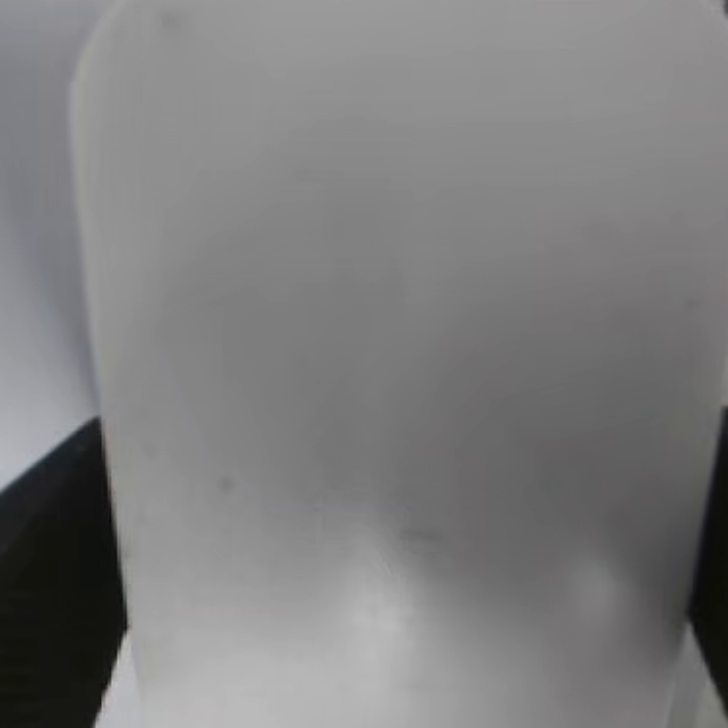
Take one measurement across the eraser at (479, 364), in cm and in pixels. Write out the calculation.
True size ≈ 6.3 cm
Edge pixels: (96, 364), (725, 364)
Size in pixels = 725 - 96 = 629 px
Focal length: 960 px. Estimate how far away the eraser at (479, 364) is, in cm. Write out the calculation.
Distance from the camera = focal length · true size / size in pixels = 960 · 6.3 / 629 = 9.6 cm
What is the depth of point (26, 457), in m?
0.14
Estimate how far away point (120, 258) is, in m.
0.09
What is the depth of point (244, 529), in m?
0.10
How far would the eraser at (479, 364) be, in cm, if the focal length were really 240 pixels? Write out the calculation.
Distance from the camera = focal length · true size / size in pixels = 240 · 6.3 / 629 = 2.4 cm
